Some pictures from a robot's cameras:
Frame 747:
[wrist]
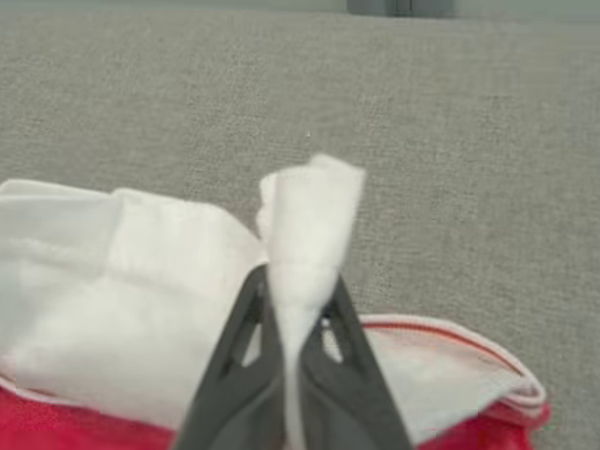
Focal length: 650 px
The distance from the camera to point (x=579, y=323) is 20.0 cm.
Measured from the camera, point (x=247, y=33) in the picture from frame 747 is 30.4 cm away.
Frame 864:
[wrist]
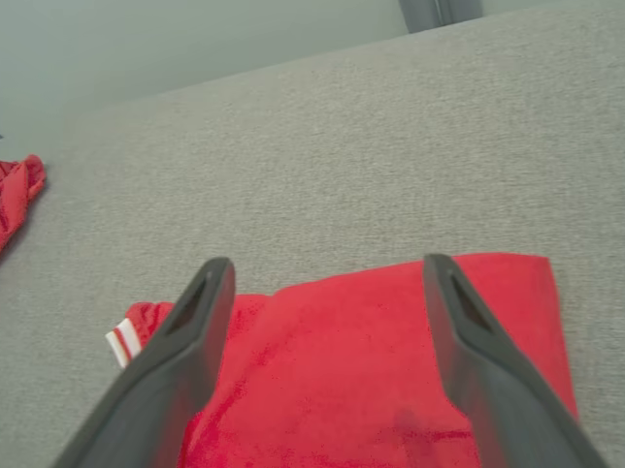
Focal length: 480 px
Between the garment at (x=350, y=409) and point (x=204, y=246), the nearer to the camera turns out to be the garment at (x=350, y=409).
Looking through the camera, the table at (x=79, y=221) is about 40.7 cm away.
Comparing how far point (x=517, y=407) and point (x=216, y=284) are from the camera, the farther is point (x=216, y=284).
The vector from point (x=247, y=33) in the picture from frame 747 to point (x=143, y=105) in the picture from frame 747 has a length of 6.2 cm.
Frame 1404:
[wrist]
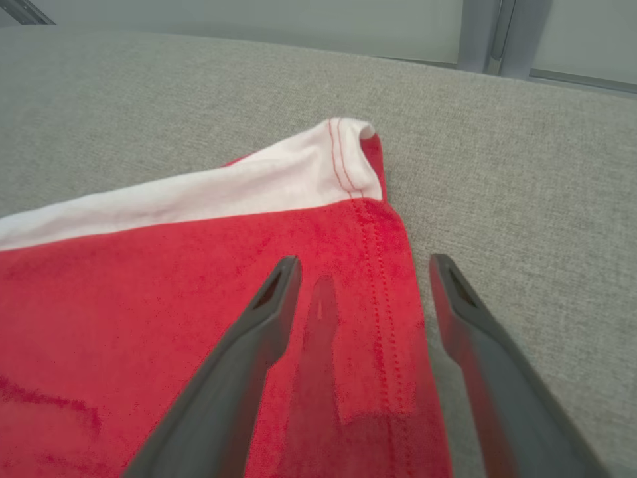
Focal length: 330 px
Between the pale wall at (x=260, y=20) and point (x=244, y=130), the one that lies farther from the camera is the pale wall at (x=260, y=20).
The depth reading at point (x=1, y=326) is 16.4 cm.
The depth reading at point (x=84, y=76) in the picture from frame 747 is 30.0 cm.
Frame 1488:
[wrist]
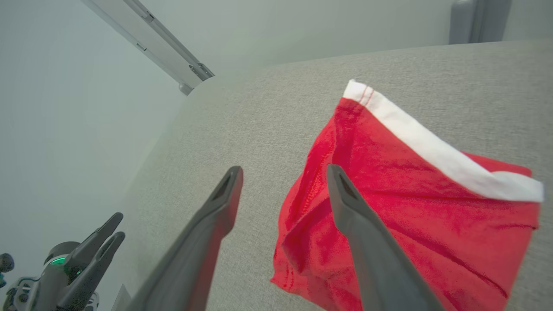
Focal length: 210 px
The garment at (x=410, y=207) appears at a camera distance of 18.0 cm.
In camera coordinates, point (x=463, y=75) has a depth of 20.9 cm.
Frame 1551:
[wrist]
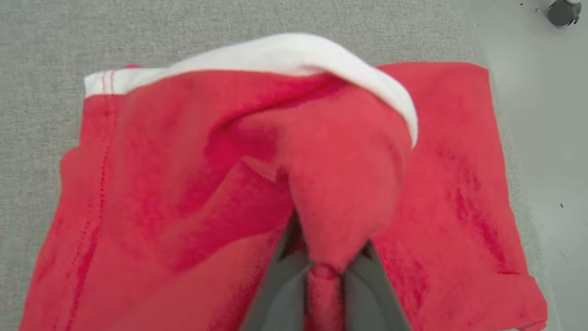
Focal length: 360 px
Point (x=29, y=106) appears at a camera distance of 19.8 cm.
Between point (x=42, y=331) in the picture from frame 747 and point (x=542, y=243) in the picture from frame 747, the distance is 15.7 cm.
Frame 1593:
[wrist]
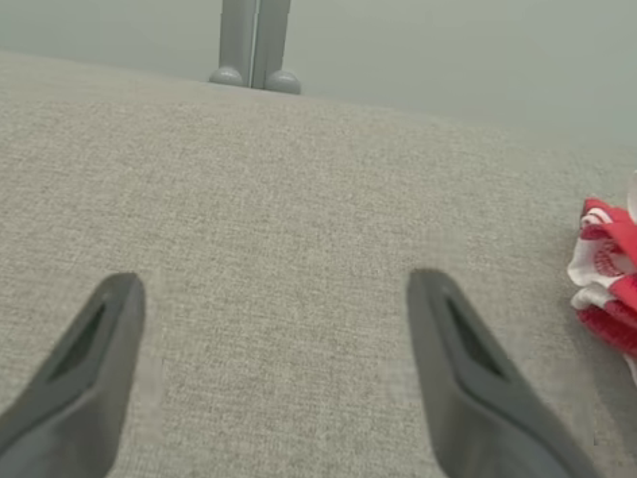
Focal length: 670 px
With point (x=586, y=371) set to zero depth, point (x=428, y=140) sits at 13.5 cm.
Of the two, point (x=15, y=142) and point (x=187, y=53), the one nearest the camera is point (x=15, y=142).
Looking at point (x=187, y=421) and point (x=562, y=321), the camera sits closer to point (x=187, y=421).
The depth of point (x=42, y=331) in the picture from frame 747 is 13.9 cm.
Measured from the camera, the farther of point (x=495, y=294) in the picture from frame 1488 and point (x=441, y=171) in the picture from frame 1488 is point (x=441, y=171) in the picture from frame 1488.
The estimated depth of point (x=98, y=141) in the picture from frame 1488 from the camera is 68.7 cm.
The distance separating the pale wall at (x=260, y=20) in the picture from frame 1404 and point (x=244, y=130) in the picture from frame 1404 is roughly 44.8 cm.
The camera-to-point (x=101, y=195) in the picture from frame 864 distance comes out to 41.4 cm.
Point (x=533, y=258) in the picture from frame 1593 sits 29.4 cm from the camera.
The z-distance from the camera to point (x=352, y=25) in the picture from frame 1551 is 24.9 cm.
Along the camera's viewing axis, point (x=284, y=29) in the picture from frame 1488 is 62.0 cm out.
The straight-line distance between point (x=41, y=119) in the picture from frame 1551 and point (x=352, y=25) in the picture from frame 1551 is 19.8 cm.
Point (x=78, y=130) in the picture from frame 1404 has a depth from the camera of 21.7 cm.
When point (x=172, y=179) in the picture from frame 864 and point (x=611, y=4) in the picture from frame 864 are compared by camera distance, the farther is point (x=172, y=179) in the picture from frame 864.
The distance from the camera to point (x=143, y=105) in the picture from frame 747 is 28.1 cm.
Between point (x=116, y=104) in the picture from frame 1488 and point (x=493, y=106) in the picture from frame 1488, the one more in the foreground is point (x=493, y=106) in the picture from frame 1488.
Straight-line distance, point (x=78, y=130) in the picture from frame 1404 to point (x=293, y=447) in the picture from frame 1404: 22.6 cm.
